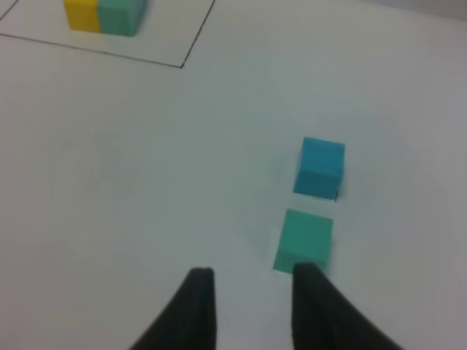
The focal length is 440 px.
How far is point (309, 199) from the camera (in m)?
0.429
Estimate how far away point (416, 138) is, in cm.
49.1
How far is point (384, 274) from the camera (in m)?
0.385
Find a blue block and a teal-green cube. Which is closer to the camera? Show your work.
Blue block: at (319, 173), depth ≈ 40.5 cm
Teal-green cube: at (307, 232), depth ≈ 36.2 cm
Depths: 36.2 < 40.5
Closer: teal-green cube
